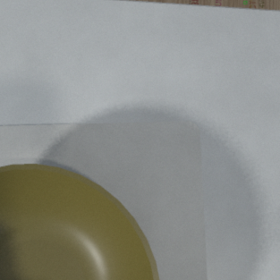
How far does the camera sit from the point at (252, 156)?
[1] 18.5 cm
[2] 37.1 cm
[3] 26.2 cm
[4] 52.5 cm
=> 3
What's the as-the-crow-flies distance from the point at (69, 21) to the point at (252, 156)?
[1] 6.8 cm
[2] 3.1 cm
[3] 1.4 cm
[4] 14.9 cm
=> 4
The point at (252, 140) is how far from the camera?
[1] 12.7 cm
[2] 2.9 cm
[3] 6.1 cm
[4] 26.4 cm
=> 4
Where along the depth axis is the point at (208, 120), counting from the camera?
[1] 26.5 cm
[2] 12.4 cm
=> 1
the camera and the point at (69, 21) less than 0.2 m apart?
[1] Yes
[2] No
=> 2
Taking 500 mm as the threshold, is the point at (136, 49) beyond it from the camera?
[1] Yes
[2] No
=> 2
